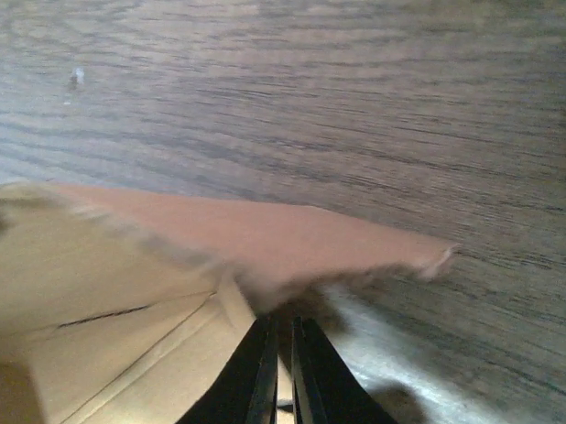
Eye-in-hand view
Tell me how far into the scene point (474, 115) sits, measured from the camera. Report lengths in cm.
9.7 cm
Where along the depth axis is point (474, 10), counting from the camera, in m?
0.096 m
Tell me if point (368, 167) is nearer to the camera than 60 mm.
no
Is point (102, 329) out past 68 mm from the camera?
yes
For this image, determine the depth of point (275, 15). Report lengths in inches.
5.0 in
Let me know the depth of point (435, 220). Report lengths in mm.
104 mm
